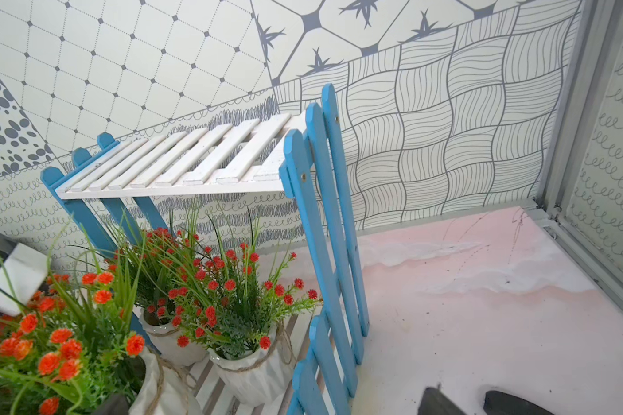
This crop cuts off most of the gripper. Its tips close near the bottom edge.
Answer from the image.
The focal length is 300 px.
Camera-to-black-handled screwdriver located at (511, 410) range? Answer: 10.9 inches.
For the next grasp on the black-handled screwdriver located at (511, 410), shift left or shift right? Answer: Right.
Tell me whether the black-handled screwdriver located at (511, 410) is above or below the gripper axis in the wrist view, and how far. Answer: 6.7 inches down.
